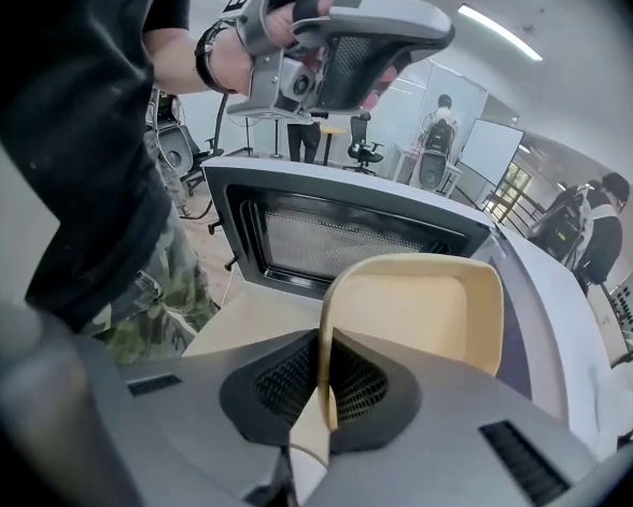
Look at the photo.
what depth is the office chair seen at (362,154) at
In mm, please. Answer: 2647
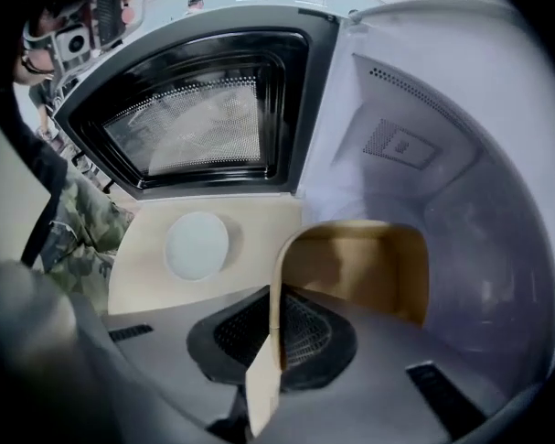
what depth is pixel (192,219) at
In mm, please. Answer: 235
